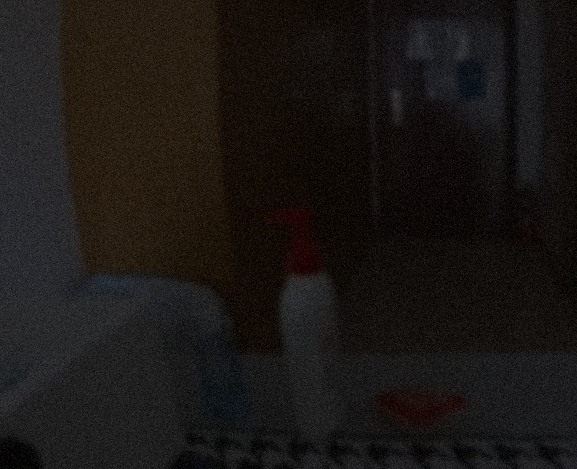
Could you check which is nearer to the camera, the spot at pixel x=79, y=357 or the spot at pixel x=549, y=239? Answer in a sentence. The spot at pixel x=79, y=357 is closest.
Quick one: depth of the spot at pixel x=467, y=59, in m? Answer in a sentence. The depth is 3.51 metres.
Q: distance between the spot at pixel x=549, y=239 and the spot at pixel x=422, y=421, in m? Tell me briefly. Roughly 3.03 metres in a straight line.
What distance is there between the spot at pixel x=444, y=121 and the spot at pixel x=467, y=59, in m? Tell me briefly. About 0.48 metres apart.
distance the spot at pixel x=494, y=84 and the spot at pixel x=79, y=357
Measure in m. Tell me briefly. 3.73 metres or so.
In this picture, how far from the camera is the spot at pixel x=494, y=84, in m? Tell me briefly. 3.49 metres.
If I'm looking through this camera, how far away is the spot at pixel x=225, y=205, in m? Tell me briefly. Around 1.56 metres.
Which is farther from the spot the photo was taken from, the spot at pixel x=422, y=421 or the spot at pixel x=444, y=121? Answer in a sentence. The spot at pixel x=444, y=121, it's more distant.
